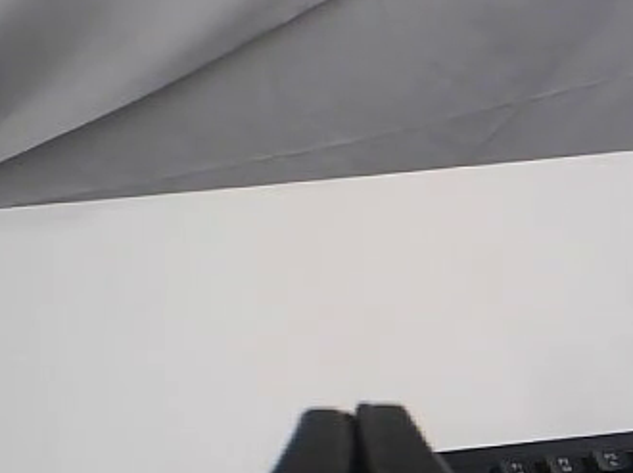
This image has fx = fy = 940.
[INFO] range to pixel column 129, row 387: 18.3 inches.
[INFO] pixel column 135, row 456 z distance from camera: 16.6 inches.
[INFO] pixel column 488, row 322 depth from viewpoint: 19.5 inches.
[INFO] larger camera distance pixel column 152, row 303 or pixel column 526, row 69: Pixel column 526, row 69.
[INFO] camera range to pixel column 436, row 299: 20.3 inches.
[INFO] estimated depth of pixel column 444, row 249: 22.0 inches.
